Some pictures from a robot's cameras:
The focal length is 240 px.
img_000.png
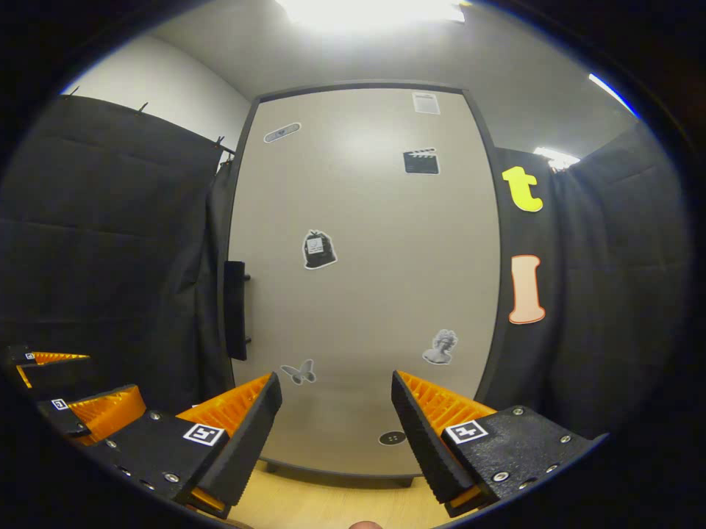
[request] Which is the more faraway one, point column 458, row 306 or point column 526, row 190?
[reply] That would be point column 526, row 190.
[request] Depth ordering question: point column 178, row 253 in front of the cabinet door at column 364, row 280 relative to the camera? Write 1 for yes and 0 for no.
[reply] 0
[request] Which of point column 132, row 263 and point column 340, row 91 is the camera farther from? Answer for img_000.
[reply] I think point column 132, row 263.
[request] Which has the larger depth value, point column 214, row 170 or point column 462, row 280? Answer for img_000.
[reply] Point column 214, row 170 is further away.
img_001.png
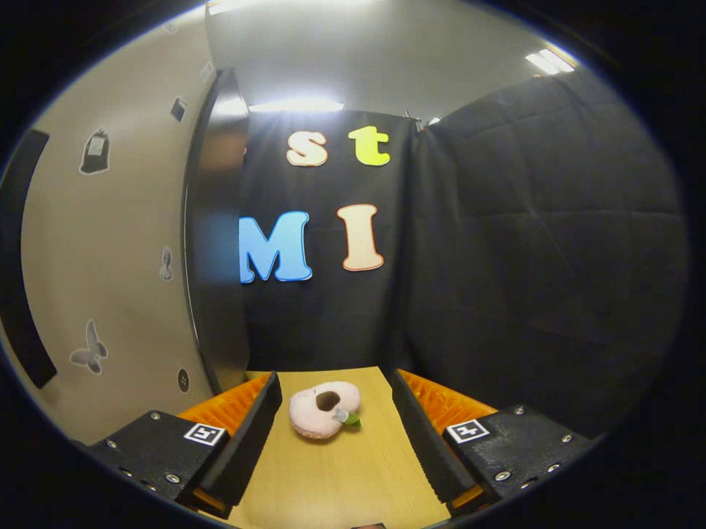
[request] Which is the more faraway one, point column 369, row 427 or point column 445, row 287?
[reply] I'd go with point column 445, row 287.
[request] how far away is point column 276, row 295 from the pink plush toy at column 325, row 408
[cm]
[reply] It comes to 53.4 centimetres.
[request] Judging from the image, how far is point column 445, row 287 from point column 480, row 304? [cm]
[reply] The distance is about 15.5 centimetres.
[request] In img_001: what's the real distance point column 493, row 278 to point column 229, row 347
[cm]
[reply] Estimated: 74.9 centimetres.
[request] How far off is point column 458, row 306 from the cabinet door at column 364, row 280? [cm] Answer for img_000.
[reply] I get 11.7 centimetres.
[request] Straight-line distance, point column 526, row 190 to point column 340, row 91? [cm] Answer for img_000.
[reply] Looks like 99.6 centimetres.
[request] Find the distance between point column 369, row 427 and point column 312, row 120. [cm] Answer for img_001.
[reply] It's about 139.9 centimetres.
